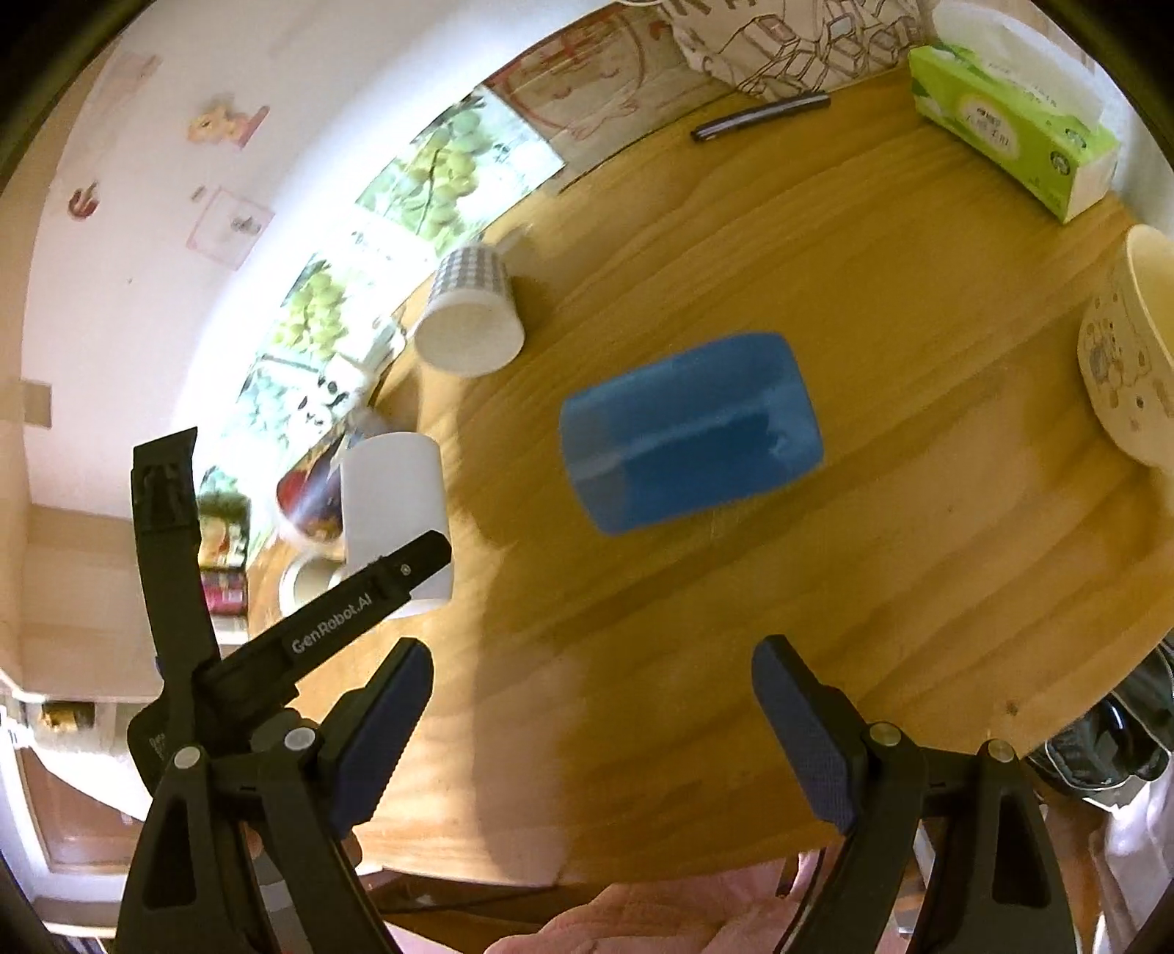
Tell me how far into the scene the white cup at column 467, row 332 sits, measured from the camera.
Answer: Roughly 10.4 in
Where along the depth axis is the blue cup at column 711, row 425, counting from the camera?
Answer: Roughly 6.4 in
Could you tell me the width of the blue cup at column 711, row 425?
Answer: Roughly 2.5 in
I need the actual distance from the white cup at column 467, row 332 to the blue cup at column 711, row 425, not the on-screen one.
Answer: Roughly 7.1 in
